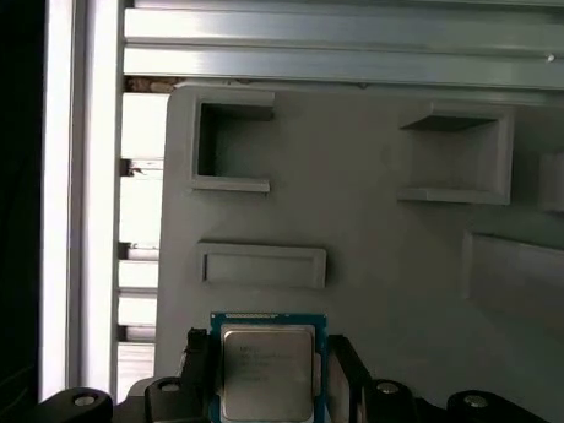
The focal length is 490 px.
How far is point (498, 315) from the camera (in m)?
0.227
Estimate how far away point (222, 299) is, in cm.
22.6
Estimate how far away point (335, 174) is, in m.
0.225
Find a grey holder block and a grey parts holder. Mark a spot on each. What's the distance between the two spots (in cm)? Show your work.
Grey holder block: pixel (227, 264), depth ≈ 21.7 cm
Grey parts holder: pixel (227, 119), depth ≈ 22.3 cm
Offset in the image plane ≈ 6.5 cm
Depth offset = 22.3 - 21.7 = 0.6 cm
Total distance = √(offset in the image plane² + depth offset²) = √(6.5² + 0.6²) = 6.5 cm
